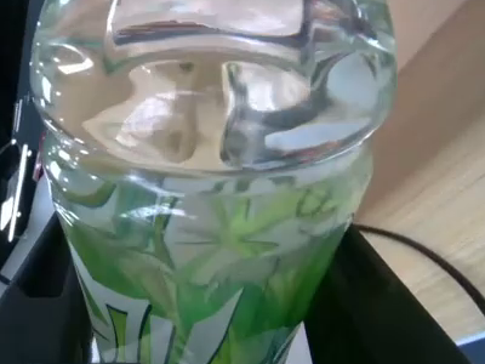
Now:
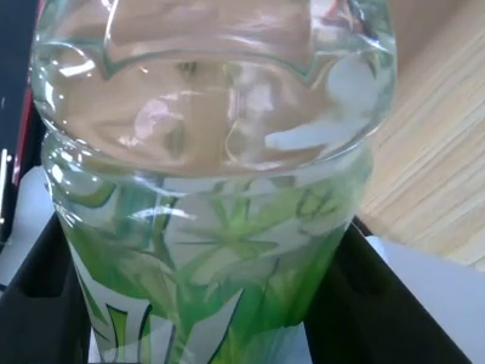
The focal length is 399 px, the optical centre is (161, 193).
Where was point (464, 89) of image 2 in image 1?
out of view
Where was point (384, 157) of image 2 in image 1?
[466, 195]
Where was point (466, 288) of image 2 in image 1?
out of view
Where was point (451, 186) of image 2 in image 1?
out of view
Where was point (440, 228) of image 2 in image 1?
out of view
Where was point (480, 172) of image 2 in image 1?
out of view
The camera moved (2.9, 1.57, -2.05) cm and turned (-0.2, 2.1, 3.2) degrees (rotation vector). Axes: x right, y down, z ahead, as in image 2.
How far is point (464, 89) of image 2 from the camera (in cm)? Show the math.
Match in image 1: out of view, so can't triangulate
Estimated depth: about 23.8 cm
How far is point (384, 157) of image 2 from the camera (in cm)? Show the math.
Match in image 1: (466, 195)
Lens distortion: small
With the camera's turn undone = (466, 195) rotated by (0.2, -2.1, -3.2) degrees = (443, 177)
Disparity in x = 443 - 384 = 59 px
Pixels from centre = 443 - 161 = 282 px
Depth = (focal length * move right - pixels from centre * move ahead) / disparity = (399 * 2.9 - 282 * (-2.05)) / 59 = (1157.1 - (-578.1)) / 59 = 1735.2 / 59 = 29.4 cm
